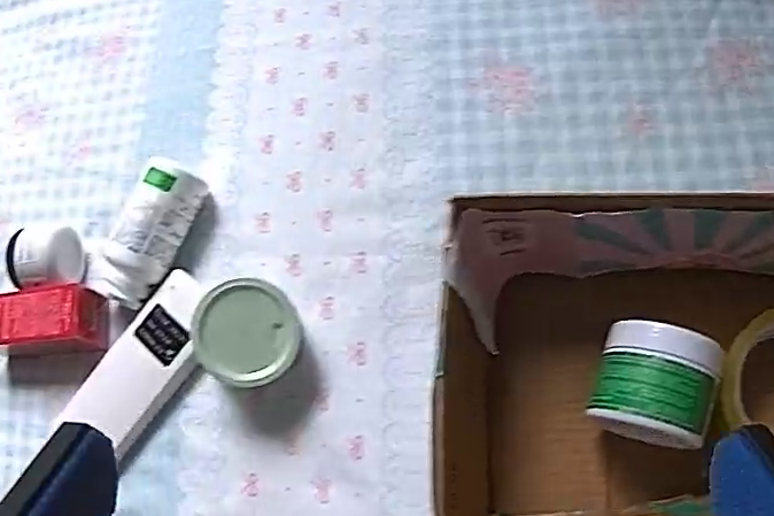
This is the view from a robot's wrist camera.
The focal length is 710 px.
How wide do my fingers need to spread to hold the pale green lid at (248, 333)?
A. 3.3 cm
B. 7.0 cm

B

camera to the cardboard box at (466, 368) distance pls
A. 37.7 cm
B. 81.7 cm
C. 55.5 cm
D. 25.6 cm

A

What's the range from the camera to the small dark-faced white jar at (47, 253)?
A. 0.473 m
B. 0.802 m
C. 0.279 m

A

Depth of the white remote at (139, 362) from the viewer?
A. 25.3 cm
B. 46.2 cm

B

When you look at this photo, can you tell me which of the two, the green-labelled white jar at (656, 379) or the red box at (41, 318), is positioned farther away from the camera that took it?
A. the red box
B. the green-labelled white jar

A

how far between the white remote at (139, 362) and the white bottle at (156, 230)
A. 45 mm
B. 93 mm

B

